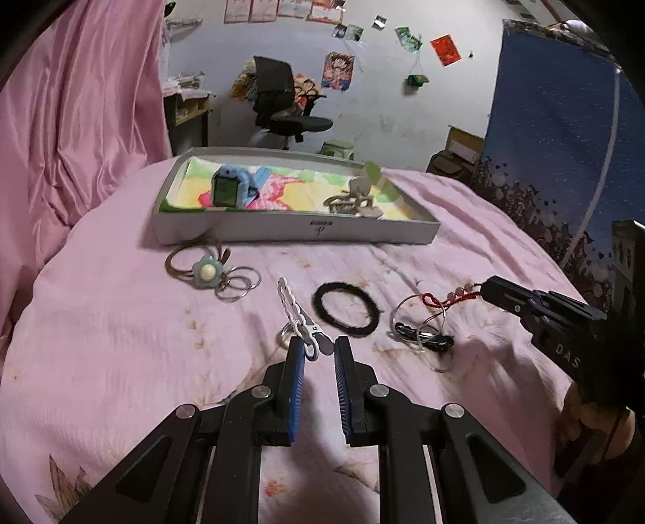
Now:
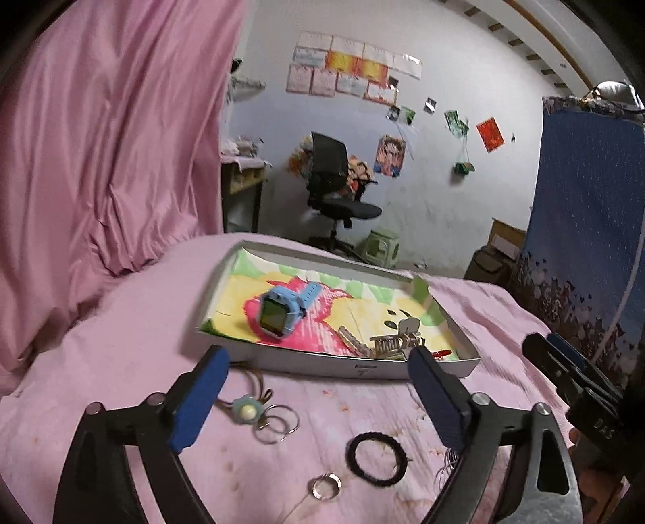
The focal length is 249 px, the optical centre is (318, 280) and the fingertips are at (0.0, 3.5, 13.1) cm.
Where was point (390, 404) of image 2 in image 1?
[353, 260]
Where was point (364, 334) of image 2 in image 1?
[318, 206]
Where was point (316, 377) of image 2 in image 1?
[274, 242]
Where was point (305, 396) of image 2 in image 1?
[264, 257]
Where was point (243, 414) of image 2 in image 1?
[203, 274]
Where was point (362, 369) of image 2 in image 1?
[318, 226]
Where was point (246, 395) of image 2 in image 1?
[204, 256]
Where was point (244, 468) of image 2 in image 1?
[208, 325]
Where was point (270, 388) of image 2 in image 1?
[228, 249]
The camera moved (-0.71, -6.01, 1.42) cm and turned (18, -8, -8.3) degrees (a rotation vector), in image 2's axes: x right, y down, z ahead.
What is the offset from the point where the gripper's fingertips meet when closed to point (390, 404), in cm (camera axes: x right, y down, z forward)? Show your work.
Same point in image 1: (353, 260)
Lens distortion: too large to triangulate
Estimated depth ≈ 21.8 cm
Right of the camera ≈ 7.2 cm
Down from the camera ≈ 12.3 cm
Offset = (right, down, depth) − fingertips = (7.2, 12.3, 21.8) − (0.0, 3.5, 13.1) = (7.2, 8.8, 8.7) cm
Between the fingers? no
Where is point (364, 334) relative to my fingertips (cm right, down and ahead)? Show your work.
Same point in image 1: (318, 206)
Lens distortion: too large to triangulate
Estimated depth ≈ 31.3 cm
Right of the camera ≈ 5.9 cm
Down from the camera ≈ 7.0 cm
Offset = (right, down, depth) − fingertips = (5.9, 7.0, 31.3) − (0.0, 3.5, 13.1) = (5.9, 3.5, 18.2) cm
Between the fingers? no
